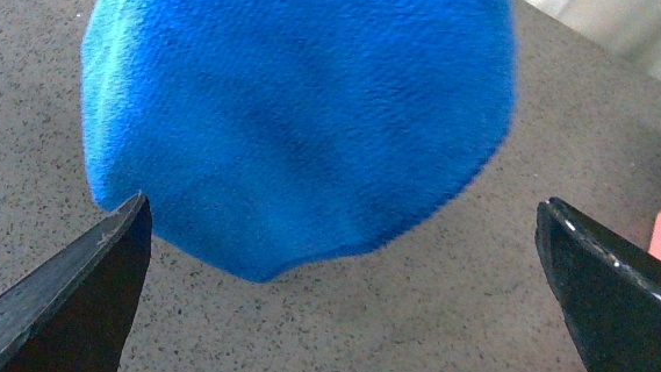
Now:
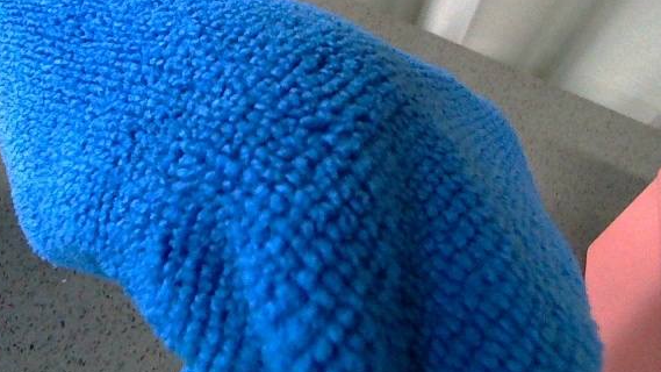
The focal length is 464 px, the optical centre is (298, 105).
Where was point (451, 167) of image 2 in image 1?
moved
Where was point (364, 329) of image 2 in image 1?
on the gripper
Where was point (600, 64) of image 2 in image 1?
out of view
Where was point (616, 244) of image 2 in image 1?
out of view
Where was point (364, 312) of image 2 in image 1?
on the gripper
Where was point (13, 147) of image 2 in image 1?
moved
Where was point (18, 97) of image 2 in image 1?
moved
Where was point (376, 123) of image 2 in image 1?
moved
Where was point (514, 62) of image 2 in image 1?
[602, 43]
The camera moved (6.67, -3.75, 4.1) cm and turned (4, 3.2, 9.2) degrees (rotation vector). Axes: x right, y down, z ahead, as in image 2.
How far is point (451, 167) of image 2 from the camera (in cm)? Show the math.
Same point in image 1: it moved, so can't triangulate
Depth by eye ≈ 7.2 cm
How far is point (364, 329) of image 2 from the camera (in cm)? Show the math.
Same point in image 1: it moves with the camera, so can't triangulate
Depth by eye ≈ 5.6 cm
